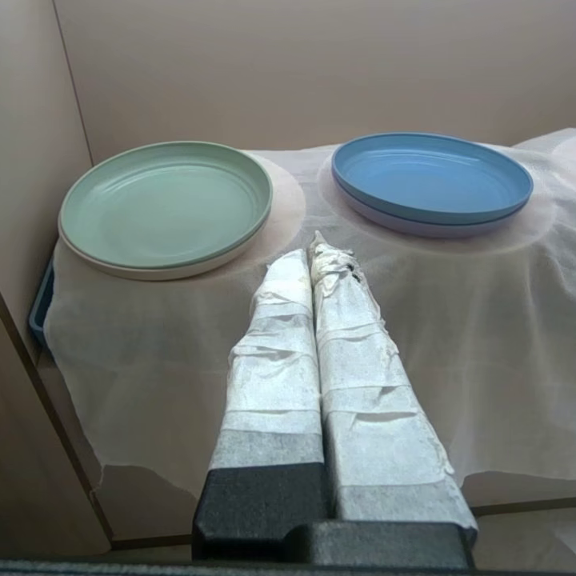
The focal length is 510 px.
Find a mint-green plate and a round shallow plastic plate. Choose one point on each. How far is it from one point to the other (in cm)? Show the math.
Mint-green plate: pixel (164, 209), depth ≈ 49.6 cm
Round shallow plastic plate: pixel (430, 178), depth ≈ 53.9 cm
Gap in the image plane ≈ 27.5 cm
Depth gap = 53.9 - 49.6 = 4.3 cm
Distance = √(gap in the image plane² + depth gap²) = √(27.5² + 4.3²) = 27.8 cm
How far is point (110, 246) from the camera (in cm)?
45.1
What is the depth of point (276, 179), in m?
0.552
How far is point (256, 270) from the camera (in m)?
0.440
